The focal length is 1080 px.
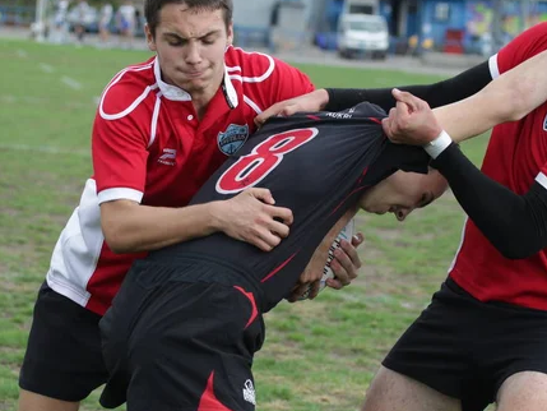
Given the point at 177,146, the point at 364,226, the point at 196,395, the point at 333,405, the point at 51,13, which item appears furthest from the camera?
the point at 51,13

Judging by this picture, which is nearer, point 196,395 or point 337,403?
point 196,395

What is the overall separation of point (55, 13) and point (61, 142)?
32.6 metres

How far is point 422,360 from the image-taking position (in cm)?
407

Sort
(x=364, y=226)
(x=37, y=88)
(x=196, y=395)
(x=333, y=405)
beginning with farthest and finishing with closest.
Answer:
(x=37, y=88) > (x=364, y=226) > (x=333, y=405) > (x=196, y=395)

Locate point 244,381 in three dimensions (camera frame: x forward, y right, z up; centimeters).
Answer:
(321, -9, -52)

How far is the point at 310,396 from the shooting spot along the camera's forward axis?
6.02 meters

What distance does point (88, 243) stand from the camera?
405cm

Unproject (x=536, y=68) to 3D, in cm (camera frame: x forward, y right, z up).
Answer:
(379, 92, 48)

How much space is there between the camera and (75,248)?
4.09 metres

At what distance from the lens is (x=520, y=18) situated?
1147 inches

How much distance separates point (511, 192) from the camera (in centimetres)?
362

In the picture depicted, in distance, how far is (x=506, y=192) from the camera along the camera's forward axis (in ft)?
11.8

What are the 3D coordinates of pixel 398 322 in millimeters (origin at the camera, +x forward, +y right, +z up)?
(7566, 874, -816)

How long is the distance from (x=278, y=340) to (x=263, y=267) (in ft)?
12.6

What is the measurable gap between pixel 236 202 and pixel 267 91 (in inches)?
32.2

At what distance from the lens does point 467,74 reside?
4.28m

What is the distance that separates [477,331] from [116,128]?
149 cm

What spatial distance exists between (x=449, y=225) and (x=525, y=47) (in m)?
7.10

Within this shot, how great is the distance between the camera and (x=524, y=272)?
3829mm

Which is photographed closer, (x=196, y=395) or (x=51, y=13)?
(x=196, y=395)

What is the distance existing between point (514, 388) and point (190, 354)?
1.14 m

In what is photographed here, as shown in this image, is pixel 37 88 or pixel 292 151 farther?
pixel 37 88
